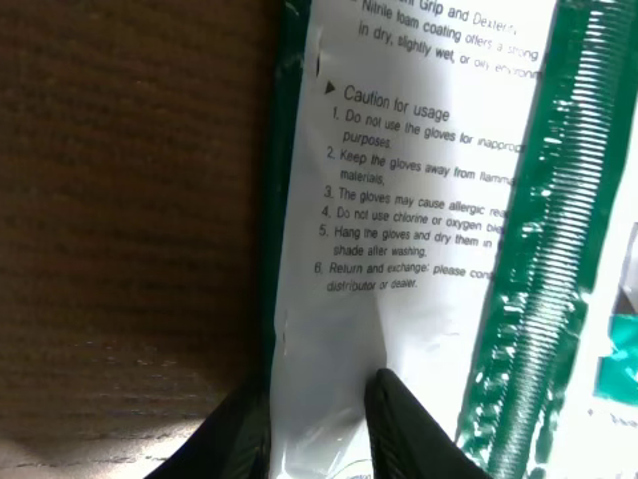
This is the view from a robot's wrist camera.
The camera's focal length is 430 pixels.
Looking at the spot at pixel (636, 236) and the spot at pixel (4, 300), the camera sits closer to the spot at pixel (4, 300).
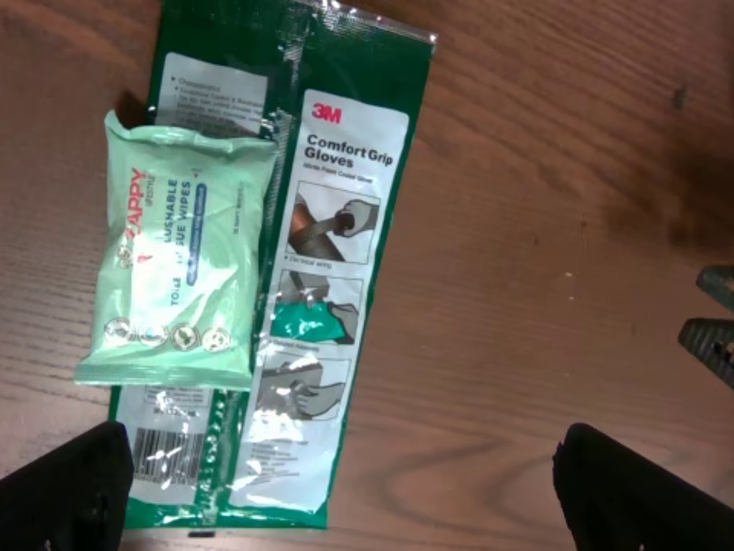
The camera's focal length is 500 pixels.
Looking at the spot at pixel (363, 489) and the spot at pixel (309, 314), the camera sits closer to the spot at pixel (309, 314).
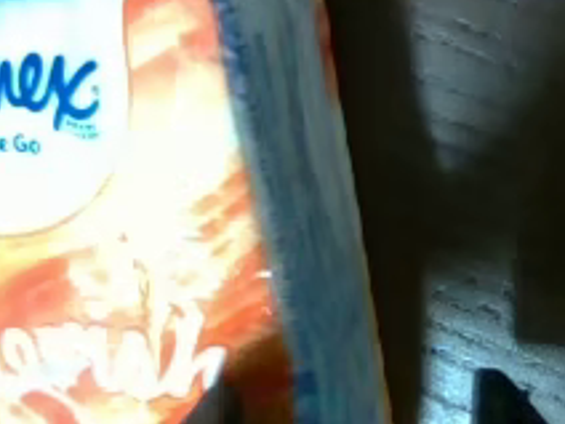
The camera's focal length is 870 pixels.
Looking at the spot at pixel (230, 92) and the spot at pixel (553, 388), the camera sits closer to the spot at pixel (230, 92).
